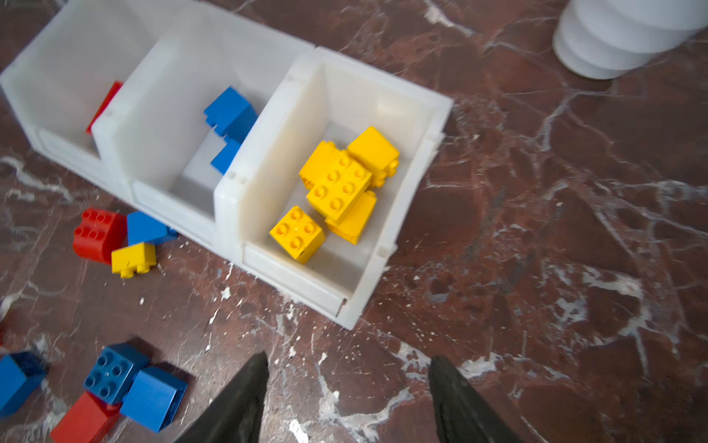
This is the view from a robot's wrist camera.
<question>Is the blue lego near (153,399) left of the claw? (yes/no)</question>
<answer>yes</answer>
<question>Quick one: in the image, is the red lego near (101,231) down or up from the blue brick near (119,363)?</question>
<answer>up</answer>
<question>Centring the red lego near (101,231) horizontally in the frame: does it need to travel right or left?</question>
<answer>right</answer>
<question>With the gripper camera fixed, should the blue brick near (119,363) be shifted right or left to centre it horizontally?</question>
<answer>right</answer>
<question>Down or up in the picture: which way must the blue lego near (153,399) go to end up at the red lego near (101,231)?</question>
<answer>up</answer>
